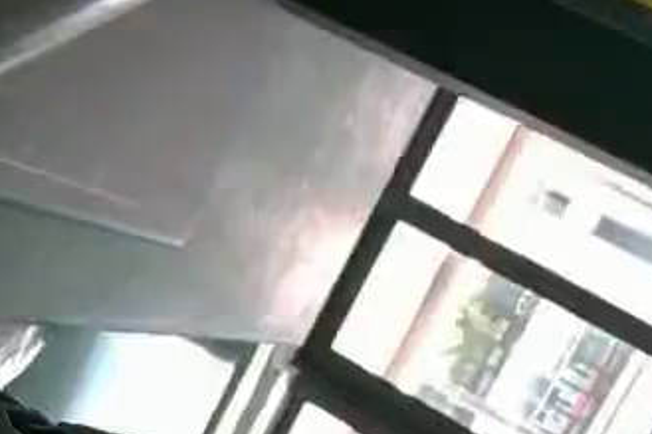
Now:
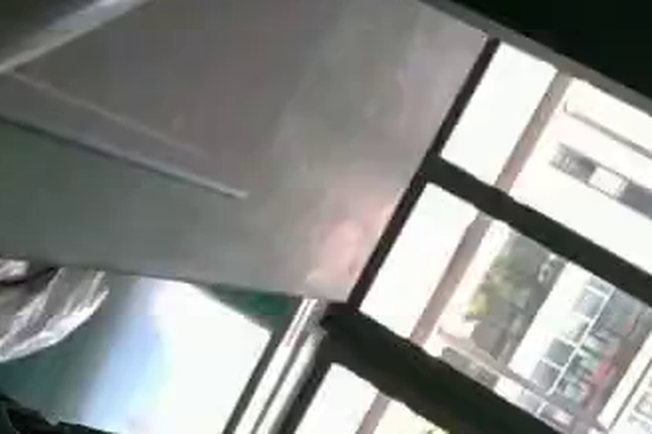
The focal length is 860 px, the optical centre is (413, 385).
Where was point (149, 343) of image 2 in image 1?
[97, 393]
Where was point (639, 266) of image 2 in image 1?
[609, 301]
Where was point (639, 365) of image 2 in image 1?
[614, 397]
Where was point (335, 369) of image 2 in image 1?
[308, 408]
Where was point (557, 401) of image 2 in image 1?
out of view
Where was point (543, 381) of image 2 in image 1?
[522, 414]
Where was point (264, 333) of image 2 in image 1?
[227, 369]
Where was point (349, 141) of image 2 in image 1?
[299, 185]
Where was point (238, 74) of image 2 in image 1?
[171, 122]
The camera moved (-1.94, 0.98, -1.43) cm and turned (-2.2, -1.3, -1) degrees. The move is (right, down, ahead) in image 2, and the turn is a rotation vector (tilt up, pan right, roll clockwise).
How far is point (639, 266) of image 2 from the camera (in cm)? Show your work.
Match in image 1: (609, 301)
Lens distortion: small
Without the rotation = (609, 301) rotated by (2.2, 1.3, 1) degrees = (632, 271)
Shift in x = 632 - 639 = -7 px, too small to triangulate
Depth ≈ 254.5 cm
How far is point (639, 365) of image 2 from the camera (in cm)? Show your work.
Match in image 1: (614, 397)
Lens distortion: small
Without the rotation = (614, 397) rotated by (2.2, 1.3, 1) degrees = (635, 368)
Shift in x = 635 - 639 = -4 px, too small to triangulate
Depth ≈ 253.6 cm
